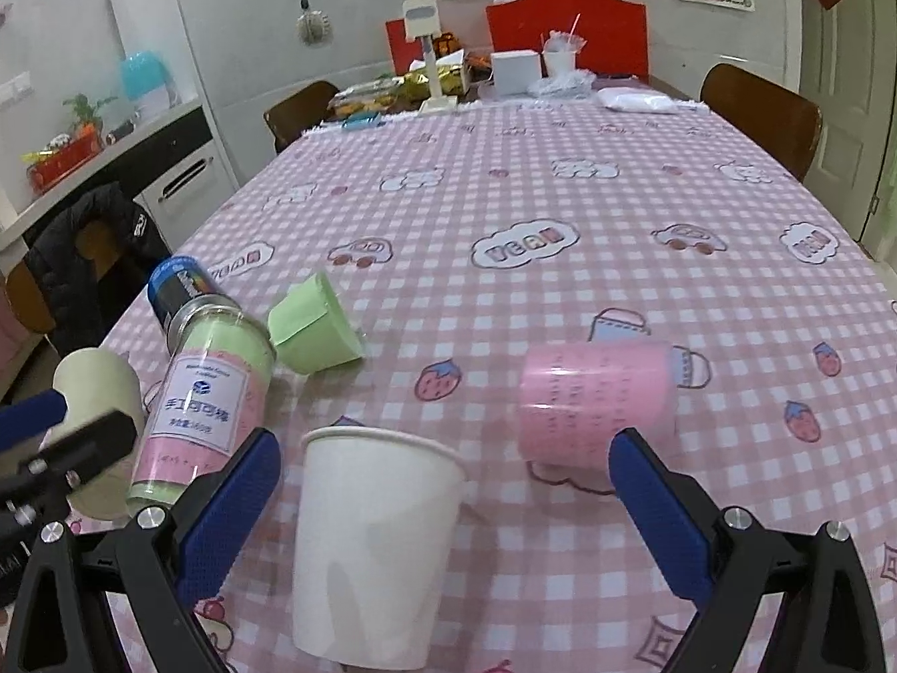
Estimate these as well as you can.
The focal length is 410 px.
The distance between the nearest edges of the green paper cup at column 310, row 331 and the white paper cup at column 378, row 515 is 8.9 centimetres.
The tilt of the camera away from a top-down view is 45°.
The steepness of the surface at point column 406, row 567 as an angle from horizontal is 45°.
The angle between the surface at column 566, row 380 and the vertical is 77°.
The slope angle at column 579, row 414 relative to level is 40°.
